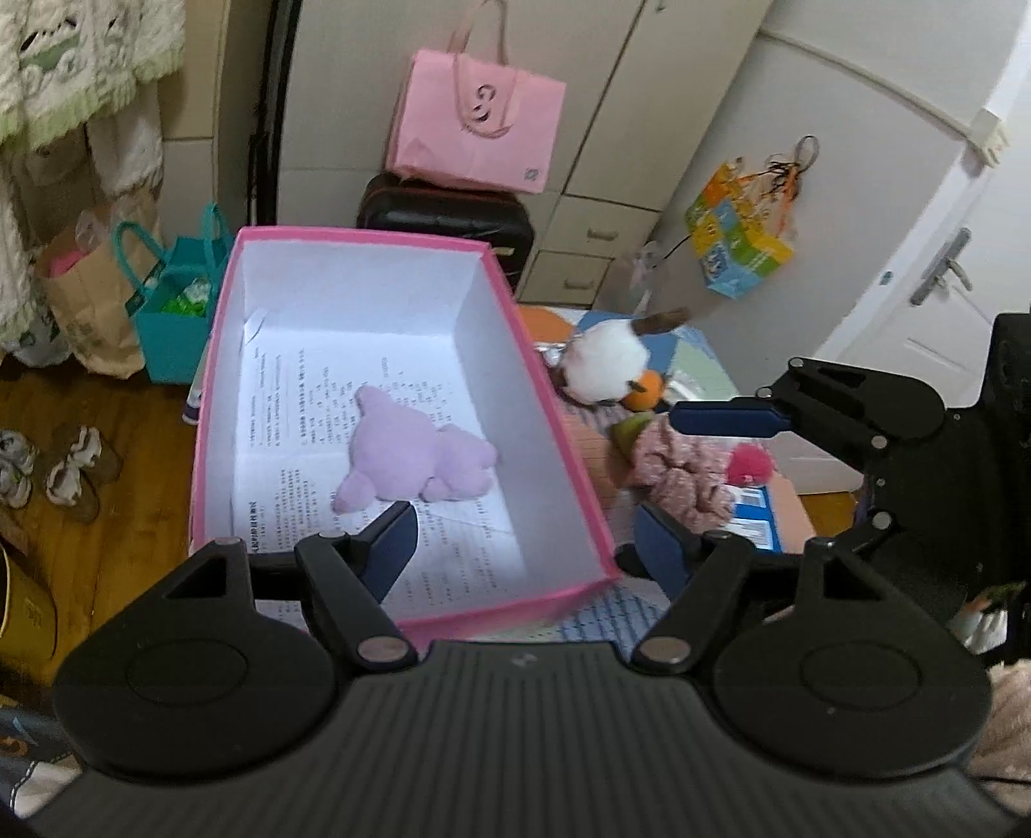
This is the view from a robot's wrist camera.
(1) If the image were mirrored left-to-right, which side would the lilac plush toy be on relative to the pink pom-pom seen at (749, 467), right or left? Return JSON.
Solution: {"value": "right"}
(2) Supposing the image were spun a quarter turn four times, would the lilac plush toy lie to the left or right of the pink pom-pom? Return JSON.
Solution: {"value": "left"}
